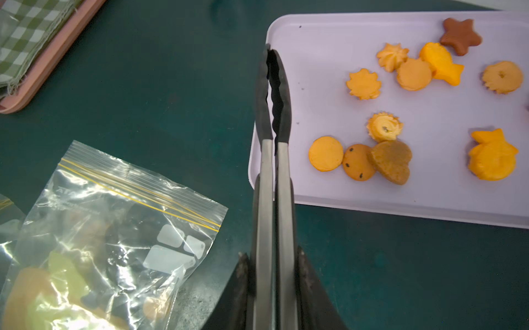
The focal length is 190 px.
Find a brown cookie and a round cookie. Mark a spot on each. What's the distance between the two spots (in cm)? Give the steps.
Brown cookie: at (460, 37), depth: about 26.2 cm
Round cookie: at (359, 168), depth: about 23.1 cm
Gap in the image plane: about 23.5 cm
Depth gap = 26.2 - 23.1 = 3.1 cm
Straight-line distance = sqrt(gap in the image plane^2 + depth gap^2) = sqrt(23.5^2 + 3.1^2) = 23.7 cm
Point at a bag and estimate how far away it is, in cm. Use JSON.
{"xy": [147, 248], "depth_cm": 22.1}
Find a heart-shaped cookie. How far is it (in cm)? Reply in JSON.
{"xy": [390, 155], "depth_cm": 22.5}
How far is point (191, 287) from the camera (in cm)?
21.3
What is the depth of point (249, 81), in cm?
28.7
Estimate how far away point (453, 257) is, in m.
0.20
